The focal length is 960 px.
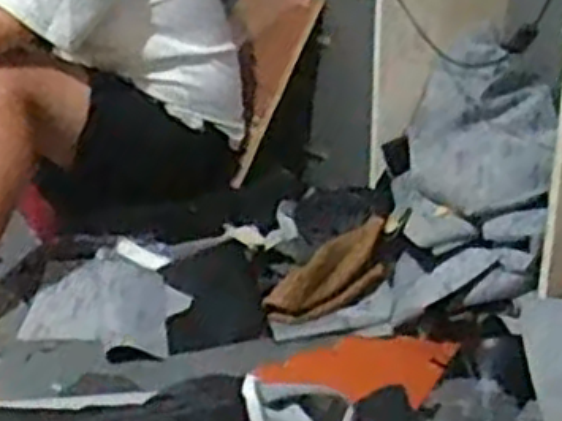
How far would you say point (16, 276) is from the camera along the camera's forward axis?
1622 millimetres

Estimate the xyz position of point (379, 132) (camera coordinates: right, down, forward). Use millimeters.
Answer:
(186, -149, 1823)

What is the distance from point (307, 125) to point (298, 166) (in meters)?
0.083

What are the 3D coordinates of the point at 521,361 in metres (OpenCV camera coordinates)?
(0.336, 0.213, 1.317)

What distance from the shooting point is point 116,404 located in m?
1.300

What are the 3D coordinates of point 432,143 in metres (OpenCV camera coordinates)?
(0.277, -0.124, 1.745)

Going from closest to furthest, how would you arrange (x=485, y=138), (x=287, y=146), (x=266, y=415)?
(x=266, y=415) → (x=485, y=138) → (x=287, y=146)

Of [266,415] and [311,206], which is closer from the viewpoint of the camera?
[266,415]

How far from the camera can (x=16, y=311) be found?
1.573m

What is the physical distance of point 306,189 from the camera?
188.6 centimetres

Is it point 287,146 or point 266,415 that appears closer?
point 266,415

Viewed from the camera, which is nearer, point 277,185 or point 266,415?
point 266,415

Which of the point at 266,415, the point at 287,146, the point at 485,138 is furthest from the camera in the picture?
the point at 287,146

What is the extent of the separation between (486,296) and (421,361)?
151mm

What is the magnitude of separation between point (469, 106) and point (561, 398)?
645mm

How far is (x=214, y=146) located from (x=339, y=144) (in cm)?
23.4

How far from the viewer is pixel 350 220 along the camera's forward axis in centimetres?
179.4

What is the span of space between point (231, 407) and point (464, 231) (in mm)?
540

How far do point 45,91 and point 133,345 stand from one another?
0.414 metres

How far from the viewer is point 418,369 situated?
1450 millimetres

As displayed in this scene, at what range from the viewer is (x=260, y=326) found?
5.186ft

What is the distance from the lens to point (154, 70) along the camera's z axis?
1731mm

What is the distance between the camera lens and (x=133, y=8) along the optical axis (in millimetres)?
1651
